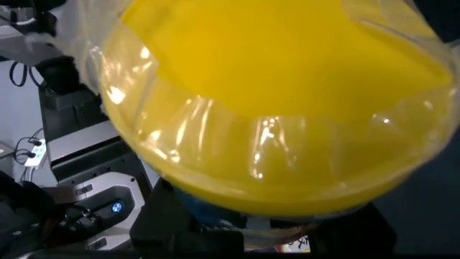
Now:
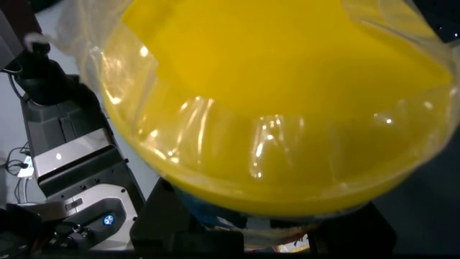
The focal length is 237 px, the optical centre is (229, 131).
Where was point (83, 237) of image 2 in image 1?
[91, 223]
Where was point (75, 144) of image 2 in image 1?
[87, 131]
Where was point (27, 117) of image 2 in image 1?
[44, 104]
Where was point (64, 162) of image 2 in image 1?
[77, 148]
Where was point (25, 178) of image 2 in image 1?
[31, 167]
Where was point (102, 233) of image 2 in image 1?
[110, 220]
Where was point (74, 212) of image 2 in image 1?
[84, 197]
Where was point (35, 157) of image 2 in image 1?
[49, 142]
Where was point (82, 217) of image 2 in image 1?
[91, 203]
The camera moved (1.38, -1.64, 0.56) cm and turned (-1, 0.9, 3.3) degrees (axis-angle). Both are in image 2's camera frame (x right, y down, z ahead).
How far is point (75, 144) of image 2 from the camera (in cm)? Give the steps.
Match in image 1: (87, 131)
Lens distortion: small
Without the rotation = (87, 131) rotated by (1, -0.9, -3.3) degrees = (82, 135)
Disparity in y = 135 - 144 = -9 px, too small to triangulate
Estimated depth: about 47.0 cm
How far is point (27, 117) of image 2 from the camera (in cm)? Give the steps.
Match in image 1: (44, 104)
Lens distortion: small
Without the rotation = (44, 104) rotated by (1, -0.9, -3.3) degrees = (36, 110)
Disparity in x = 36 - 27 = 9 px, too small to triangulate
Estimated depth: about 49.9 cm
